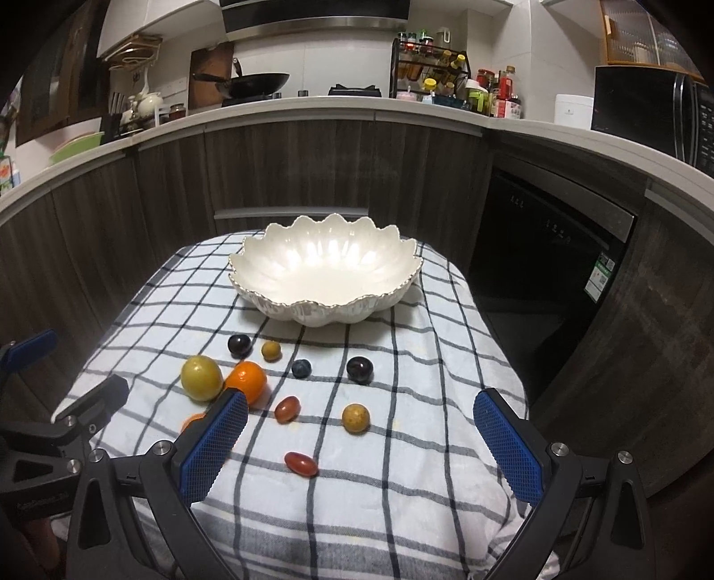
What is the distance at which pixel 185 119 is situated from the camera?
639 mm

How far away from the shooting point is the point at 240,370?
245 mm

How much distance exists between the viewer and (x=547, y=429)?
46.5cm

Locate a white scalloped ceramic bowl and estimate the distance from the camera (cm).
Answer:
(250, 263), 40.9 cm

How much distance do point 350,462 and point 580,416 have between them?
460mm

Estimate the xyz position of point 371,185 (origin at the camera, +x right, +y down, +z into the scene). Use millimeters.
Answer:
(37, -405, 855)

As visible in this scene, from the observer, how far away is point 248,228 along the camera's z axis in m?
0.940

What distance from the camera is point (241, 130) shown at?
712 mm

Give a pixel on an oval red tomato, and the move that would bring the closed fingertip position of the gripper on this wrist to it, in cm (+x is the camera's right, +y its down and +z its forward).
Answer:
[301,464], offset (-5.0, 9.4, 6.8)

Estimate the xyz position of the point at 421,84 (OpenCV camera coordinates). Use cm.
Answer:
(28.1, -102.5, 93.8)

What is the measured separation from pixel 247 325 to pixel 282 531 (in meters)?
0.266

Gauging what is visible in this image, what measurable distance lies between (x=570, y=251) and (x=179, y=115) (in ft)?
5.751

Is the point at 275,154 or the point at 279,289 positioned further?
the point at 275,154

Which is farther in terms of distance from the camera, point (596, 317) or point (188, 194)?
point (188, 194)

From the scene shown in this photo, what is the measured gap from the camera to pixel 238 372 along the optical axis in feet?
0.795

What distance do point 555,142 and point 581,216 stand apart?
7.58 inches

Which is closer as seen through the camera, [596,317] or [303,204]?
[596,317]

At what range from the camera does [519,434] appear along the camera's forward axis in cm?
7.2

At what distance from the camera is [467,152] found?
76.3cm
